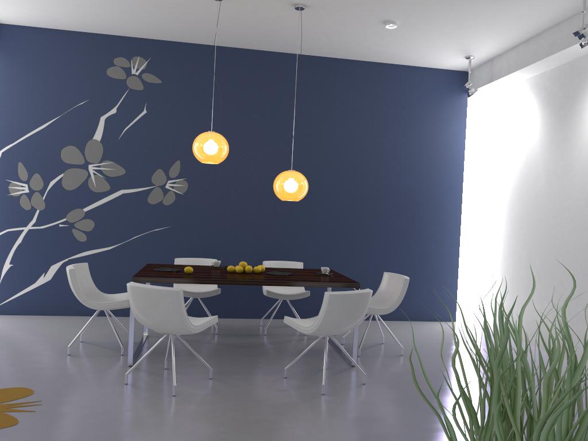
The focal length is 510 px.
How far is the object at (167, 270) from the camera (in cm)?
494.4
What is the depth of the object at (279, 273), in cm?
509.4
